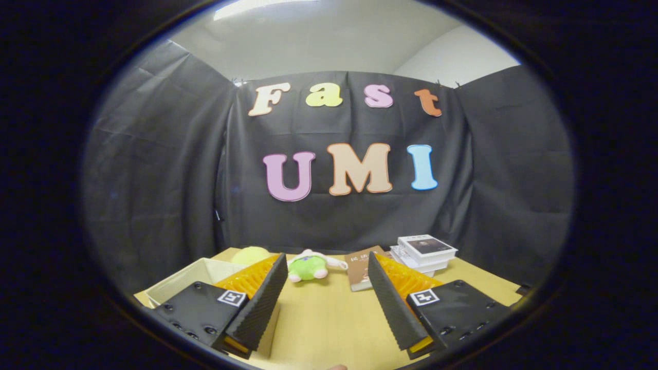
the spot at (215, 98) distance from the green toy near (307, 268) (metres)	1.317
the spot at (421, 135) distance from the spot at (321, 229) (metres)	0.947
the spot at (208, 246) distance from the spot at (448, 259) (metres)	1.324
the spot at (473, 146) distance from the spot at (352, 261) (metres)	1.229
farther of the green toy near (307, 268) and the spot at (352, 261)	spot at (352, 261)
camera-to-spot at (448, 259) distance (metres)	0.457
the spot at (473, 146) distance from viewpoint (metres)	0.881
